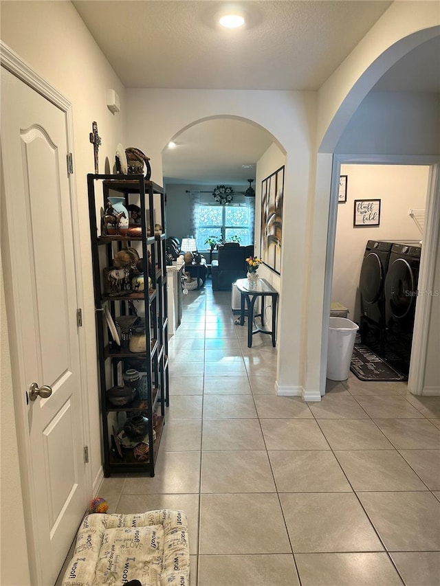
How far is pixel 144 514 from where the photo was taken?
6.32 ft

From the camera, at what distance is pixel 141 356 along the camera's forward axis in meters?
2.23

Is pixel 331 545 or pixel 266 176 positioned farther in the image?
pixel 266 176

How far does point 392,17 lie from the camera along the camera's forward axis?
1755mm

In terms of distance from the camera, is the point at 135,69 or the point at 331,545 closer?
the point at 331,545

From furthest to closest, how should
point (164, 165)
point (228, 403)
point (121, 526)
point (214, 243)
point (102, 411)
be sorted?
point (214, 243) → point (164, 165) → point (228, 403) → point (102, 411) → point (121, 526)

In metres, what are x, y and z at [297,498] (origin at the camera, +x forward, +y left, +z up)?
(2.12, -0.43, -1.14)

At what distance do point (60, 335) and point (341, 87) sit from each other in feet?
7.30

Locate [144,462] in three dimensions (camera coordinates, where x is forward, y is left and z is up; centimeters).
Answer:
(232, 46, -103)

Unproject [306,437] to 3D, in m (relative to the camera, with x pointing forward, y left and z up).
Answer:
(2.73, -0.62, -1.03)

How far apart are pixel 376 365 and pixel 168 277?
271 centimetres

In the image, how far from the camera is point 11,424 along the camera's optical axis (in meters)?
1.25

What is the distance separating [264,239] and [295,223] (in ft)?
8.38

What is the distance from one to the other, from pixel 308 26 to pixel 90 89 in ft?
3.88

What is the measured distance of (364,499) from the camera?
2127 mm

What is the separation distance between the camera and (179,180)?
976cm

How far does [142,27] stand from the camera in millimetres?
1954

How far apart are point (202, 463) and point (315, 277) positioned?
166 centimetres

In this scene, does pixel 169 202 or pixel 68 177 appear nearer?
pixel 68 177

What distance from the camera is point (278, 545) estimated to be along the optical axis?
5.94 ft

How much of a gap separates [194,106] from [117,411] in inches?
88.4

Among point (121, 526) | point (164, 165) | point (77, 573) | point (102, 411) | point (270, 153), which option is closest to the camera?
point (77, 573)

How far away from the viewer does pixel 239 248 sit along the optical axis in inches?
315
